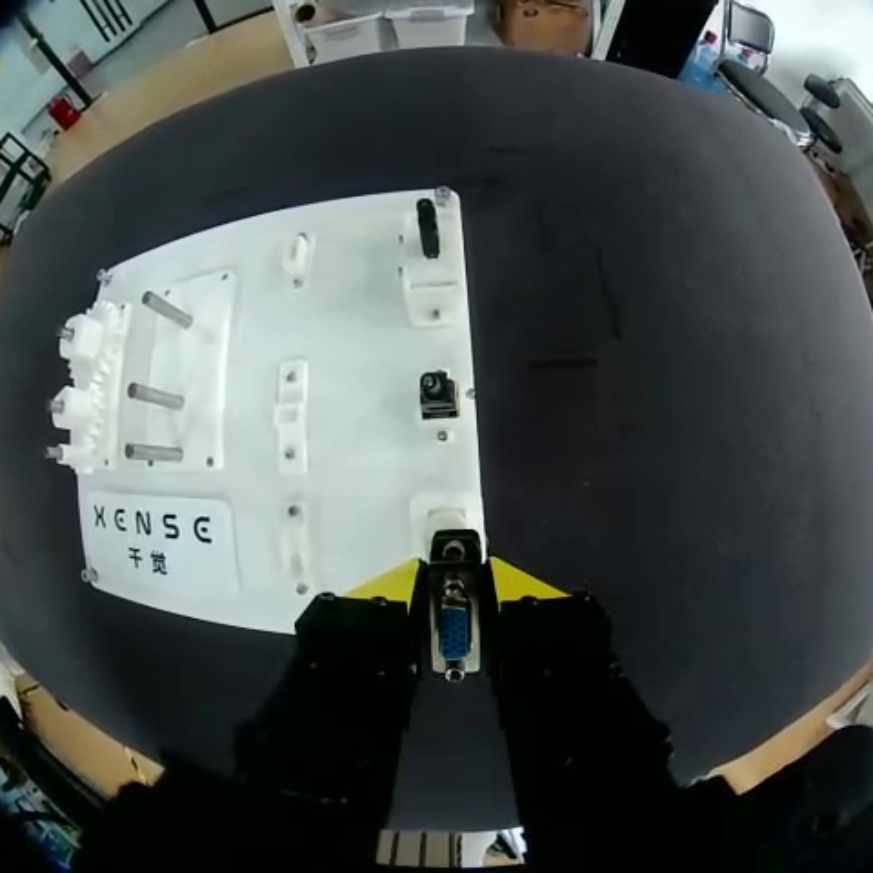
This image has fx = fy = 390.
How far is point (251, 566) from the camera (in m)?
0.174
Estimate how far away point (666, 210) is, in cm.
21.9
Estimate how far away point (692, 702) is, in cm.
18.2
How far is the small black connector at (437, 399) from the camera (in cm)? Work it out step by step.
Real size ≈ 2.0 cm
Endpoints: (436, 372), (439, 417)
Size in the image = √((439 - 436)² + (417 - 372)²) = 45 px
Depth = focal length × real size / size in the image = 390 × 2.0 / 45 = 17.3 cm
